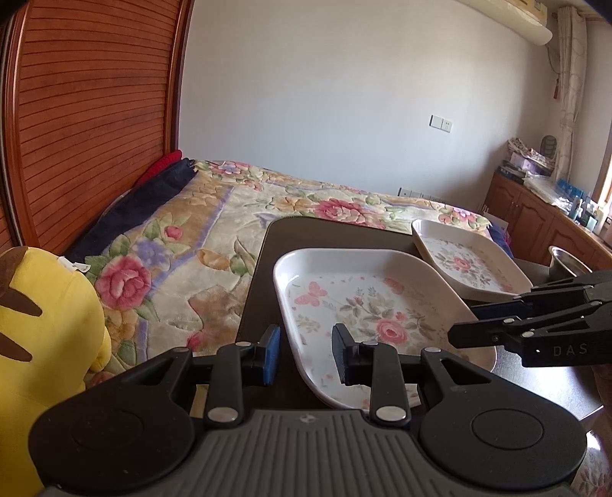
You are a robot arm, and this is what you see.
**Question:** 900 millimeters — is the spot at pixel (333,89) closer than that to the camera?
**Answer:** No

**Question:** Please tell me the depth of the bed at (183,237) as seen from the camera.
**Answer:** 632 millimeters

**Question:** If I'm looking through this camera, how far away is the spot at pixel (265,222)?
**Answer:** 837 millimeters

**Question:** Could you estimate how far the spot at pixel (151,280) is from the camera?
**Answer:** 502 millimeters

**Question:** the depth at the spot at pixel (522,234)?
**Answer:** 1529 millimeters

